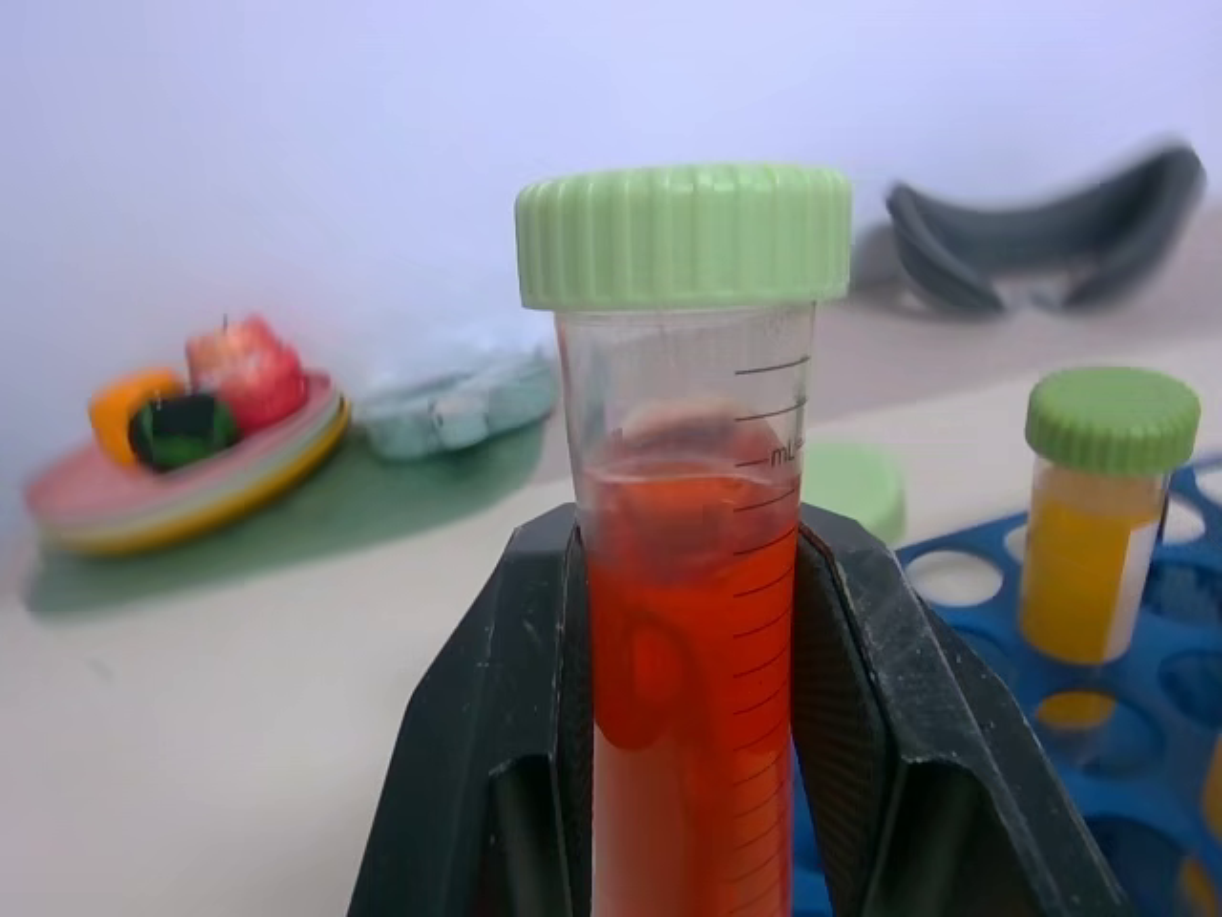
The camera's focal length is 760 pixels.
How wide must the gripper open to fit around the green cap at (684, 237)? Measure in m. Somewhere near 0.012 m.
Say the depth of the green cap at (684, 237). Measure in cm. The green cap at (684, 237) sits about 6.4 cm away.
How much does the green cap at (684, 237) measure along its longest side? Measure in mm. 31 mm, roughly.
